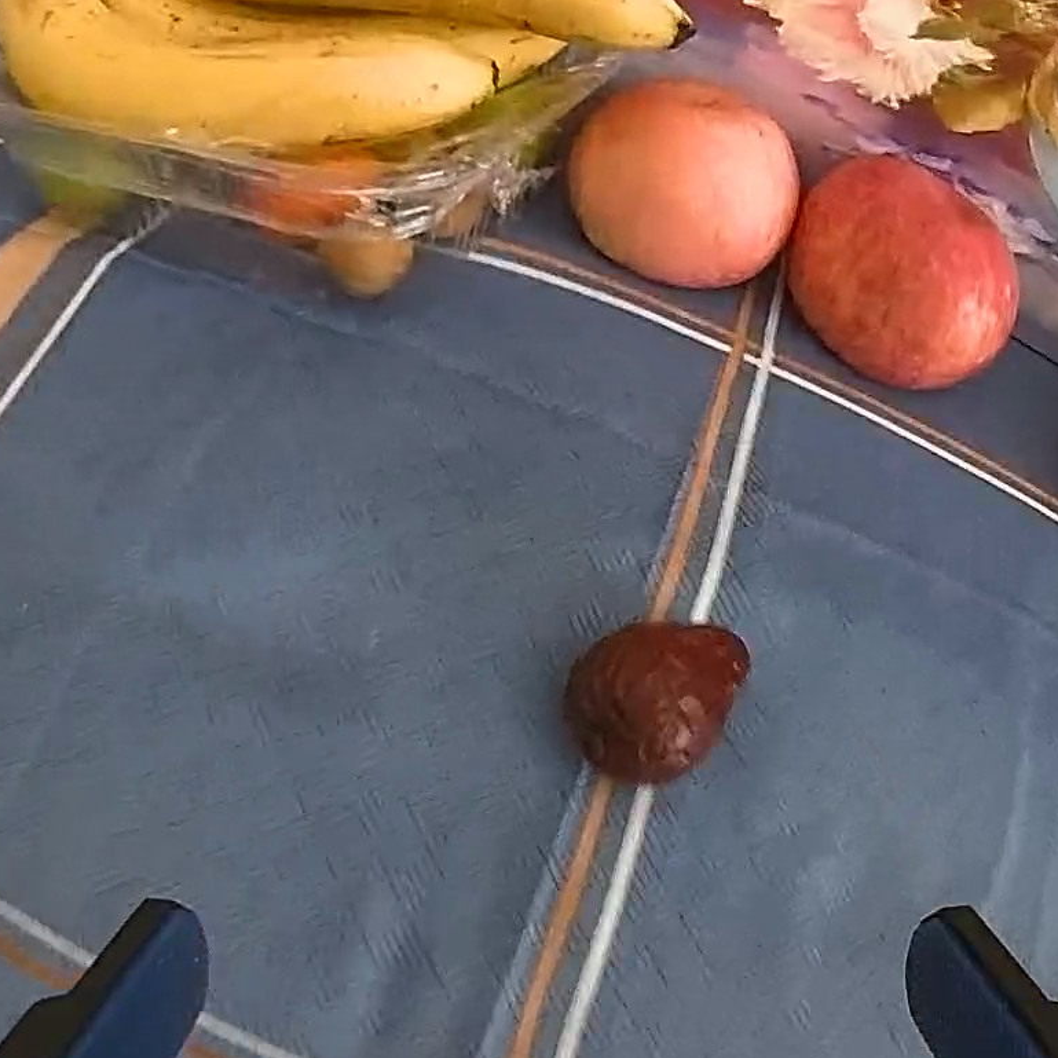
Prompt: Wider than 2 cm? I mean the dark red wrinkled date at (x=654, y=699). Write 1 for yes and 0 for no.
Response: 1

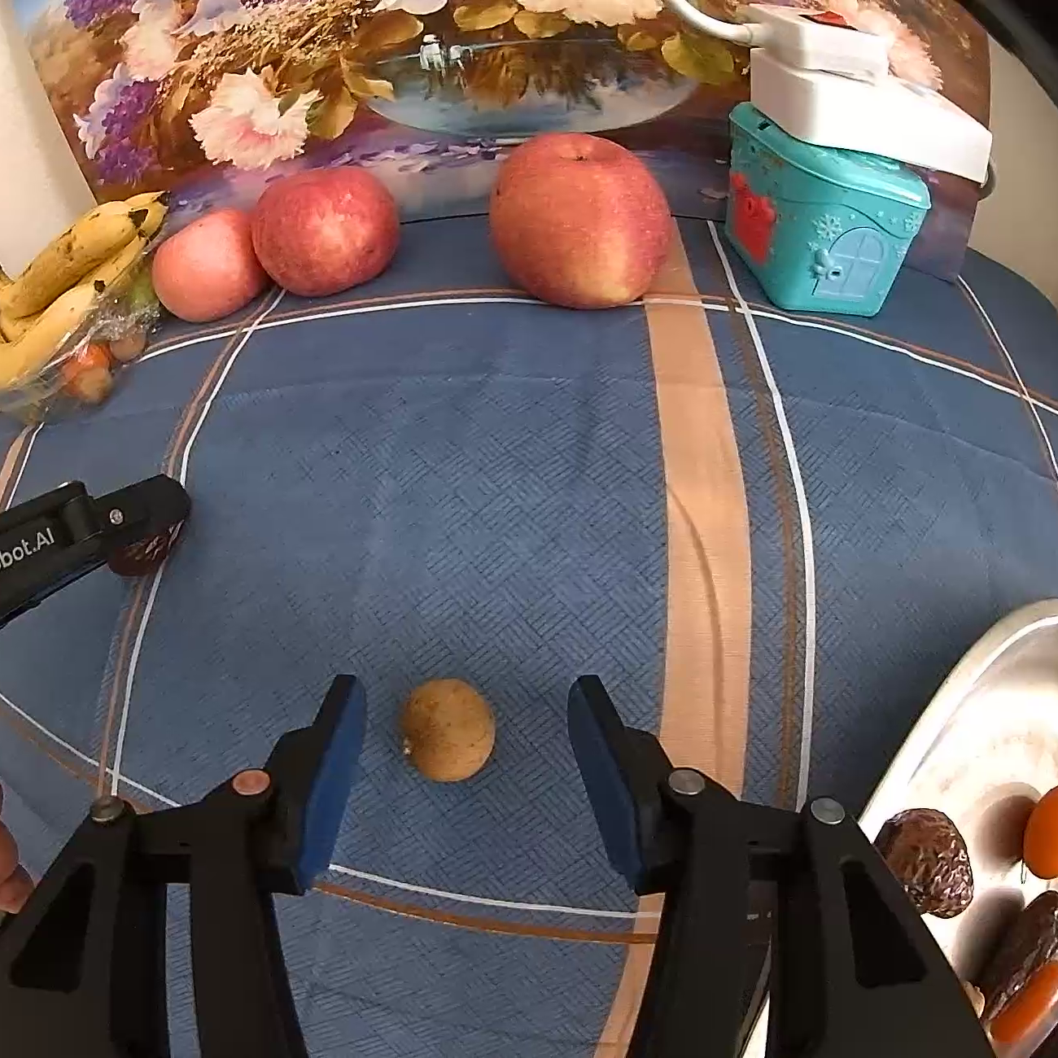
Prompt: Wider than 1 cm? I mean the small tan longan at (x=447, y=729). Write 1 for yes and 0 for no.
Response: 1

